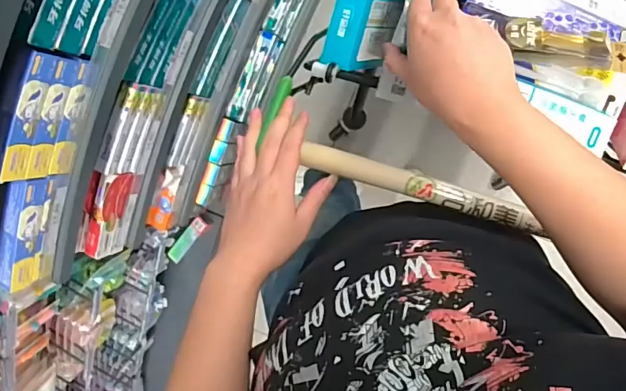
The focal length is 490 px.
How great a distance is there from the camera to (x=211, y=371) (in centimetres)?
39.5

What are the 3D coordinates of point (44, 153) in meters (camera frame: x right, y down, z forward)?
(-0.364, -0.062, 0.577)

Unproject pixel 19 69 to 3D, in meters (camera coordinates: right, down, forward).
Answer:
(-0.348, -0.149, 0.474)

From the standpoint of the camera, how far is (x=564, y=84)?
52.0 centimetres

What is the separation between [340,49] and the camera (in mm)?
565

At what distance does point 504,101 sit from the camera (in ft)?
1.111

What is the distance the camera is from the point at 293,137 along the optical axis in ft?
1.645

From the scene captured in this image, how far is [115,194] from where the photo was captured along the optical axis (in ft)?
2.670

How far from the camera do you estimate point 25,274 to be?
0.594 meters

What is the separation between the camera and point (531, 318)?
0.976 feet

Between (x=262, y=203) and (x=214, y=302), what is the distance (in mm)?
107

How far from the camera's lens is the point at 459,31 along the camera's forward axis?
0.354 metres

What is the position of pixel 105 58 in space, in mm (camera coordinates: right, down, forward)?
(-296, -191, 617)
